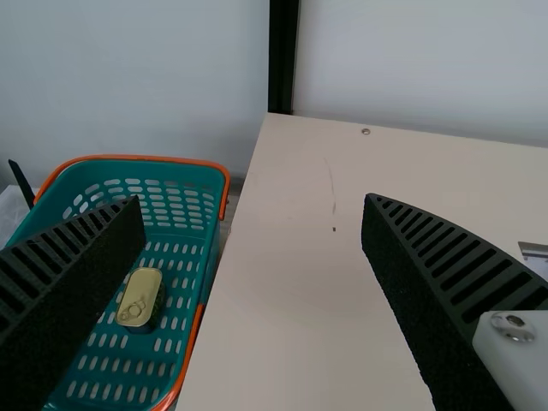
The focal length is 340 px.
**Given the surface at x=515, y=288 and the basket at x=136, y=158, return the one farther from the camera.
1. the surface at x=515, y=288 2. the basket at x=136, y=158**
2

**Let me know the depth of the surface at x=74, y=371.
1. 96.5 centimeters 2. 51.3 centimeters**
2

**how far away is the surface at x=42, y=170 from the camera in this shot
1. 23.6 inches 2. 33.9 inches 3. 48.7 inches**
2

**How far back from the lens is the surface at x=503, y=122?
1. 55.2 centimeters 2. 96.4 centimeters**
1

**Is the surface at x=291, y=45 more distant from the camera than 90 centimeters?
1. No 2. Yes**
1

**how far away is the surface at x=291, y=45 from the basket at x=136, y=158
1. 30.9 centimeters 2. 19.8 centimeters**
1

